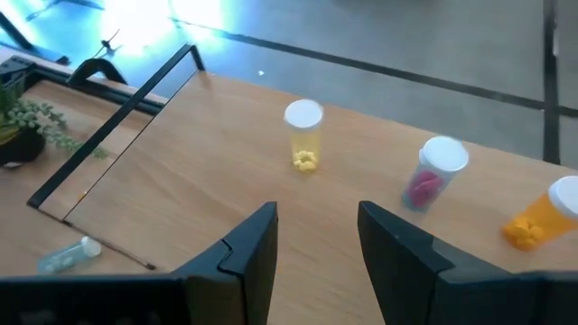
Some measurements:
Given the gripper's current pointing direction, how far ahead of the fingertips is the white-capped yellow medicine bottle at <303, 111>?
around 10.9 centimeters

